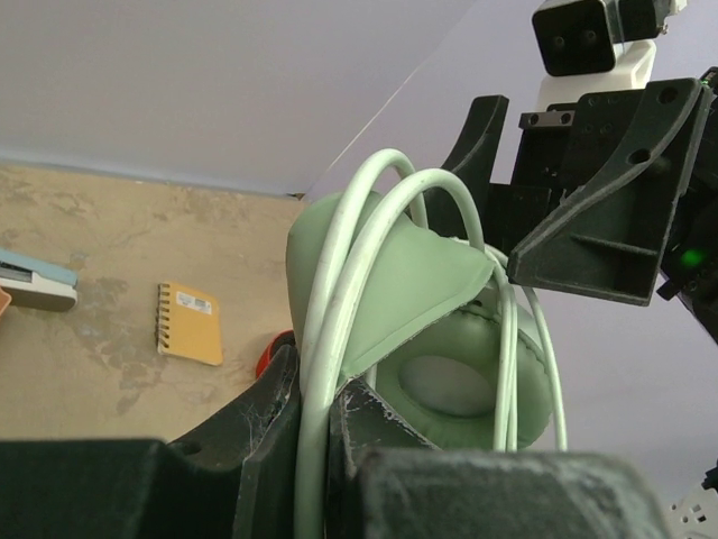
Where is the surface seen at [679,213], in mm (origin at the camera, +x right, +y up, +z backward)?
(198, 34, -303)

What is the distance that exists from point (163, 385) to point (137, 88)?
14.85 inches

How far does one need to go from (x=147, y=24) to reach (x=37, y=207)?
248 millimetres

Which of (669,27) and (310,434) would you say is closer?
(310,434)

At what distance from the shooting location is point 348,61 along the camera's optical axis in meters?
0.800

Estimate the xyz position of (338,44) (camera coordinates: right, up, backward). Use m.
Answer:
(-0.033, 0.352, -0.755)

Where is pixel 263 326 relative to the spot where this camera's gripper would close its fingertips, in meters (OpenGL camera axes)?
(-0.127, -0.055, -0.545)

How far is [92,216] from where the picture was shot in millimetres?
599

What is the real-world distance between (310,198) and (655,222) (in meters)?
0.913

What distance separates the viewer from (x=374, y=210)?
125mm

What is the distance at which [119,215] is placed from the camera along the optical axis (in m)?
0.635

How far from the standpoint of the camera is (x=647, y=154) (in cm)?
20.9

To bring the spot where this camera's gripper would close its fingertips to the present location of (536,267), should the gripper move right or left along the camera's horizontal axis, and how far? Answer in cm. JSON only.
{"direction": "right", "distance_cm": 8.2}

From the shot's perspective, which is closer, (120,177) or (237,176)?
(120,177)

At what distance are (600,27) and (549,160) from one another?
7.0cm

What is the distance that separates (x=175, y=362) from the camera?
548 millimetres

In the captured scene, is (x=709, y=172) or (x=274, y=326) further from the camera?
(x=274, y=326)

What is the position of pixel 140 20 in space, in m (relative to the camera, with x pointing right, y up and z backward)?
(-0.249, 0.283, -0.539)

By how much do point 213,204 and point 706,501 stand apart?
2.449 ft

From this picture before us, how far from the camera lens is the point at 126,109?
24.59 inches

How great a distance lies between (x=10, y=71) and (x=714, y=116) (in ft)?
2.062

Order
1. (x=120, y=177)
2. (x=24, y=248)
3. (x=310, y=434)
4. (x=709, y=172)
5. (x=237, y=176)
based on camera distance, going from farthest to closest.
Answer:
(x=237, y=176), (x=120, y=177), (x=24, y=248), (x=709, y=172), (x=310, y=434)

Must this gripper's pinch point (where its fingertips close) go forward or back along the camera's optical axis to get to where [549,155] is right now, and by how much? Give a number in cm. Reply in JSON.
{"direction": "forward", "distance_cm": 13.6}

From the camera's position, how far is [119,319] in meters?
0.531

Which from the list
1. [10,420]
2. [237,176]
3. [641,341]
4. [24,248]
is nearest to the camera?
[10,420]

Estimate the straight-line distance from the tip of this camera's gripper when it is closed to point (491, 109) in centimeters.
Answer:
20.8

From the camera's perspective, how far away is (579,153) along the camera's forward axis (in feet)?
0.842
